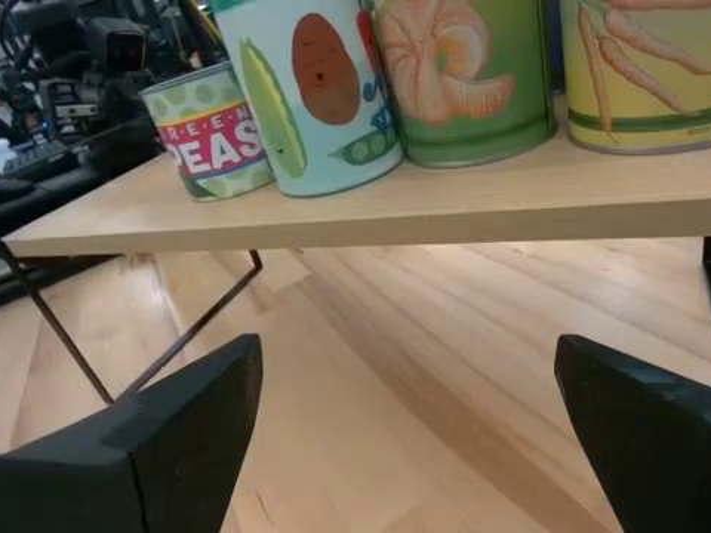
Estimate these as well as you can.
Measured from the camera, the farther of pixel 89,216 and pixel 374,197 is pixel 89,216.
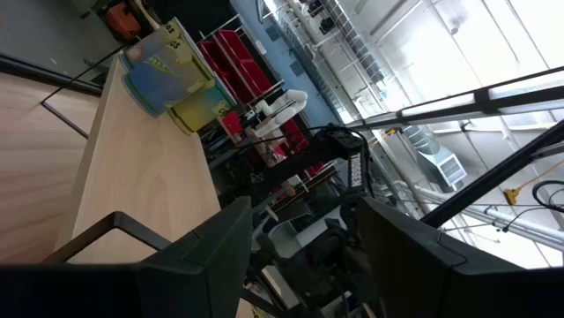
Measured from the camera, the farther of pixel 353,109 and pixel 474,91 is pixel 353,109.
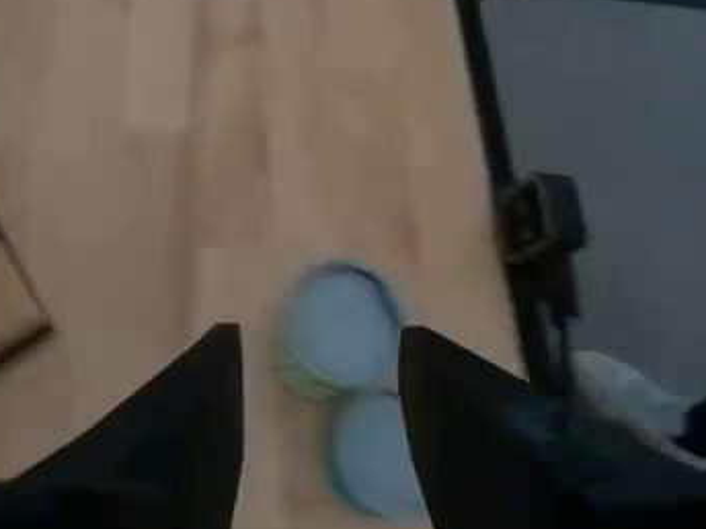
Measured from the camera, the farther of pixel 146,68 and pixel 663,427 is pixel 663,427.
